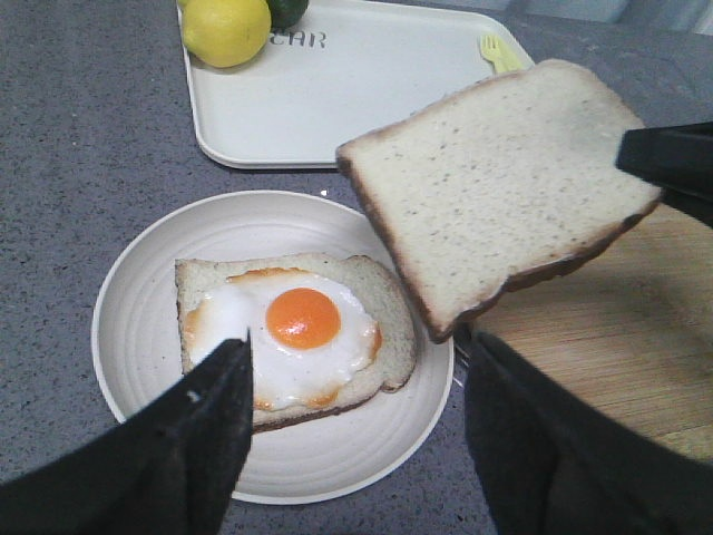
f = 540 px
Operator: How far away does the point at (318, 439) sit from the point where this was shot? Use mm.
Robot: 291mm or so.
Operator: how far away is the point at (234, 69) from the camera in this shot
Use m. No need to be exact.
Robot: I'd say 0.49m.
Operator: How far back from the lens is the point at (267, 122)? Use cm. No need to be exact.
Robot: The camera is 45cm from the point at (267, 122).
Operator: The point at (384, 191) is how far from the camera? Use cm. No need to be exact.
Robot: The depth is 26cm.
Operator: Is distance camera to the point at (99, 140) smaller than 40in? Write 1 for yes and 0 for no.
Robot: 1
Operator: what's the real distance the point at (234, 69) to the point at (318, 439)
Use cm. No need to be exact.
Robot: About 34cm apart.
